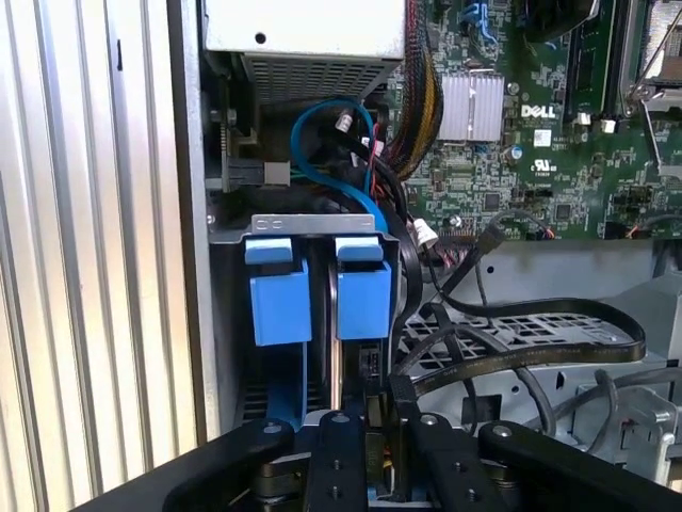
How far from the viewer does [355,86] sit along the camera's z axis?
172 millimetres

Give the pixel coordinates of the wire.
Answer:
(535, 355)

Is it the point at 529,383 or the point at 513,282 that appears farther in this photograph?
the point at 513,282

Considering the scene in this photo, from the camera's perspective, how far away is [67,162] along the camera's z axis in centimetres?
27.3

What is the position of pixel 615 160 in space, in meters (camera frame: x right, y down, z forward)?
(0.203, -0.074, 0.310)

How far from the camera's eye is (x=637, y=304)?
274 millimetres

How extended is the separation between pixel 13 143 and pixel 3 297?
3.99 inches

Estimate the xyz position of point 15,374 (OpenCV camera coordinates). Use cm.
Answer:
(-22.7, 7.9, 29.0)

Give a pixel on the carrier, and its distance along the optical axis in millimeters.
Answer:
(361, 296), 157 millimeters

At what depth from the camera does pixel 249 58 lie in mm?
132

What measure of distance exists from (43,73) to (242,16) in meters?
0.214

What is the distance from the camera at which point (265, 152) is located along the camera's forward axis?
0.709 feet

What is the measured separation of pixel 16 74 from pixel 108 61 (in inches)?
2.14

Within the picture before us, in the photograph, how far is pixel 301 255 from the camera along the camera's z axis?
0.158 meters

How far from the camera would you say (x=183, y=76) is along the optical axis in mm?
124

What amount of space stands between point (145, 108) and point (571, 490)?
29.9 centimetres

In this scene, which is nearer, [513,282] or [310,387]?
[310,387]

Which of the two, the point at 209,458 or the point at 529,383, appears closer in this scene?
the point at 209,458

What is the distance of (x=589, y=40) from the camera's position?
273 millimetres

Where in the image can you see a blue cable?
(297, 139)
